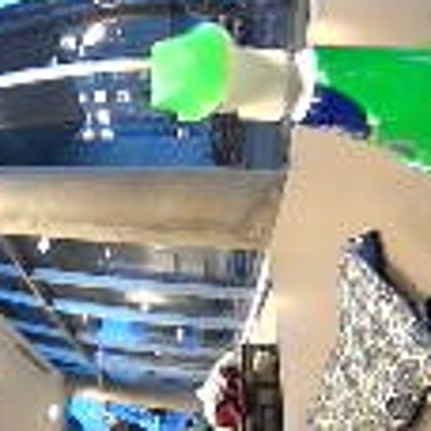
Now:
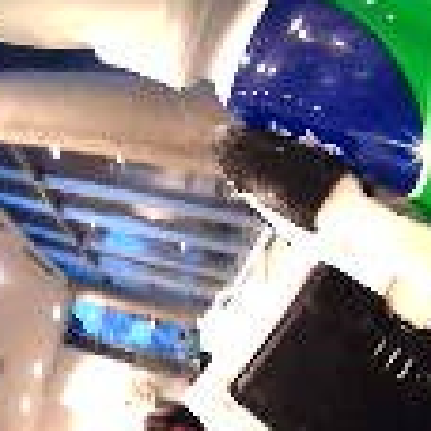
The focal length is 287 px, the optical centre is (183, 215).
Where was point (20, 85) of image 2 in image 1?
[13, 177]
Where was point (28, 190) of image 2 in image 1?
[19, 285]
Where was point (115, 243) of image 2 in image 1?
[109, 334]
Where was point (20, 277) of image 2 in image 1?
[15, 375]
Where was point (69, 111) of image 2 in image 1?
[59, 201]
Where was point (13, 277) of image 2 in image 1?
[7, 375]
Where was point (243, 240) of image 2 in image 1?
[238, 315]
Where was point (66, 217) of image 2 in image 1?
[58, 310]
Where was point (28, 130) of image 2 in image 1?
[20, 219]
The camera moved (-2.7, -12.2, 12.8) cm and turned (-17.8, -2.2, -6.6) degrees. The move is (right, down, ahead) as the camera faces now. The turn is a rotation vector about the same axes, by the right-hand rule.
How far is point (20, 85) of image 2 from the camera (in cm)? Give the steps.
Match in image 1: (13, 177)
Lens distortion: too large to triangulate
Depth ≈ 181.7 cm
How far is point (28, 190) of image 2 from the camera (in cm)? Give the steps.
Match in image 1: (19, 285)
Lens distortion: too large to triangulate
Depth ≈ 414.3 cm
